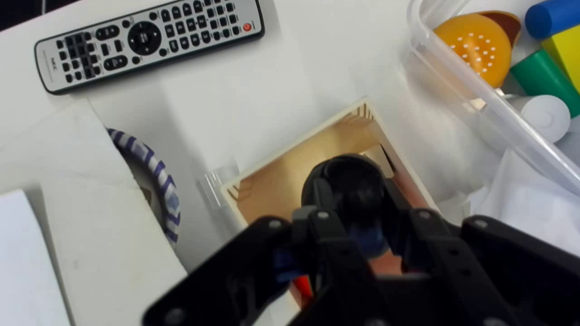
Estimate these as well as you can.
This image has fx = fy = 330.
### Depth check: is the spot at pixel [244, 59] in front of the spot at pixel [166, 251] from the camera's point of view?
no

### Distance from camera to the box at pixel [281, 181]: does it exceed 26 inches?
no

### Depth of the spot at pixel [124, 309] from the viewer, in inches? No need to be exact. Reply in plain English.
The depth is 10 inches.

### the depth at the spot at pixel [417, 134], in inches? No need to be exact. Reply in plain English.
Somewhere near 12 inches.

